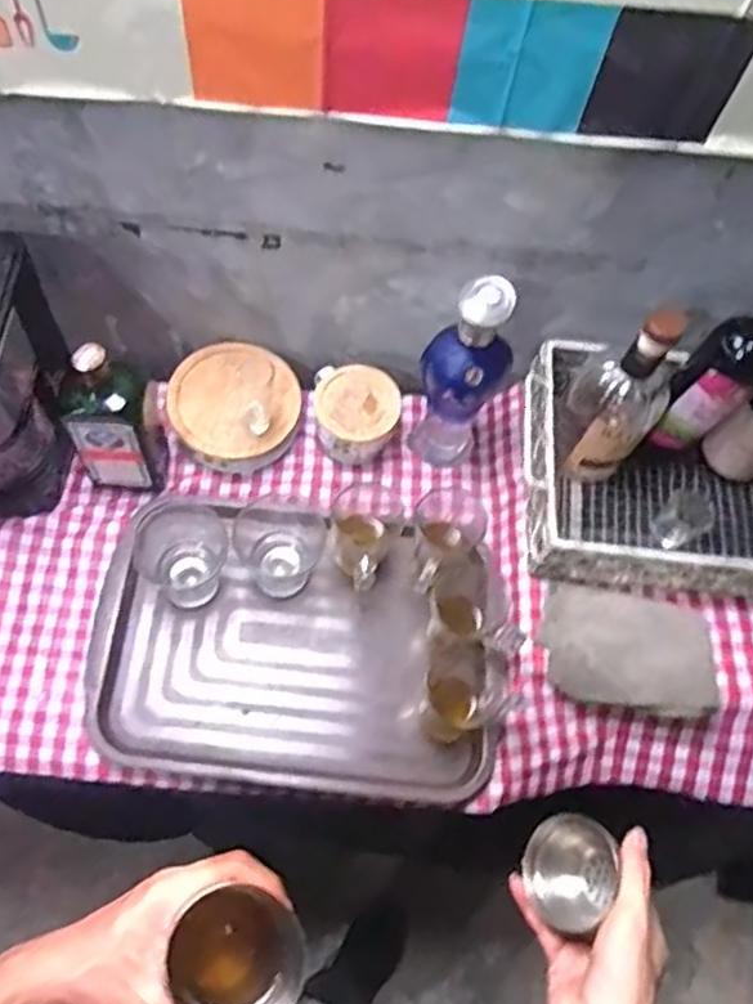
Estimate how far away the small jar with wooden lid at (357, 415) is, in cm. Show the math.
Edges: (355, 363), (355, 466)
True size ≈ 12.2 cm
Size in the image = 466 - 363 = 103 px
Focal length ≈ 760 px
Depth = focal length × true size / size in the image = 760 × 12.2 / 103 = 90.0 cm
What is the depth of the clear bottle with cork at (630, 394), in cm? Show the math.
Edges: (687, 316), (557, 466)
True size ≈ 20.3 cm
Size in the image = √((687 - 557)² + (466 - 316)²) = 198 px
Depth = focal length × true size / size in the image = 760 × 20.3 / 198 = 77.9 cm
